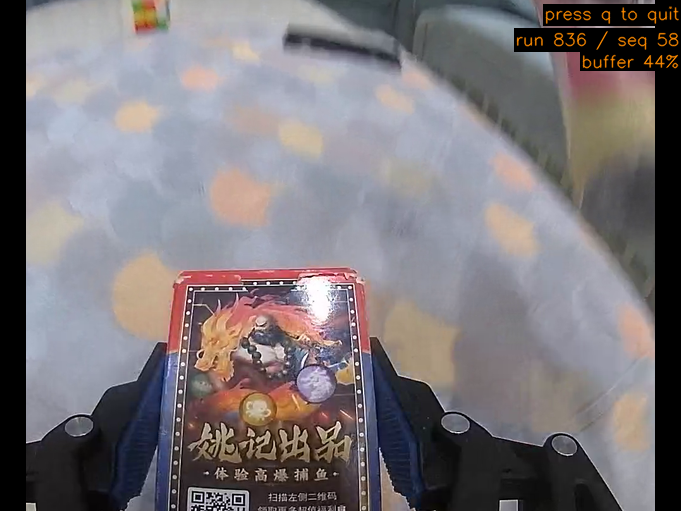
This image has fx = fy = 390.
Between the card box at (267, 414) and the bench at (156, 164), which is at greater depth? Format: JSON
{"value": "bench"}
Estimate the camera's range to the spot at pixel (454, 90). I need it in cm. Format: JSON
{"value_cm": 107}
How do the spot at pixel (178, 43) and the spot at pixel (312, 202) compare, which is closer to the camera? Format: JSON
{"value": "spot at pixel (312, 202)"}
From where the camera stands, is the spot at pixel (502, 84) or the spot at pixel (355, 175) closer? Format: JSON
{"value": "spot at pixel (355, 175)"}
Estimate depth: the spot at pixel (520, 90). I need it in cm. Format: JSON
{"value_cm": 87}
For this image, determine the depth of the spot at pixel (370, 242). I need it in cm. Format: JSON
{"value_cm": 25}
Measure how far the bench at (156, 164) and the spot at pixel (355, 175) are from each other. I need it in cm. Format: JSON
{"value_cm": 15}
